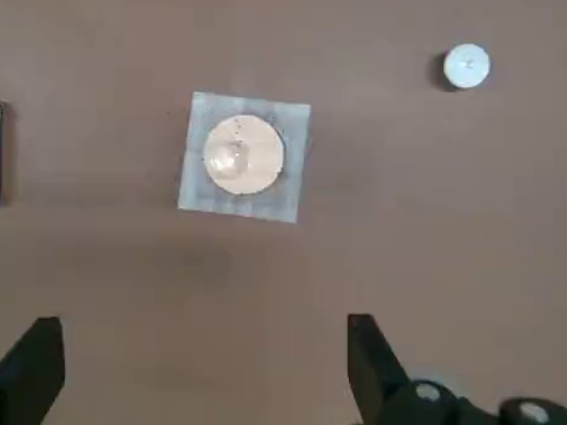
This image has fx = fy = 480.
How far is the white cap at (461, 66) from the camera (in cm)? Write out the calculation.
Real size ≈ 5.3 cm
Endpoints: (444, 66), (490, 66)
Apparent size = 490 - 444 = 46 px
Distance = focal length * real size / apparent size = 480 * 5.3 / 46 = 55.3 cm
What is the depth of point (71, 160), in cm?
66.2
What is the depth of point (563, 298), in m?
0.60
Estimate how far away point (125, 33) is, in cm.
65.1
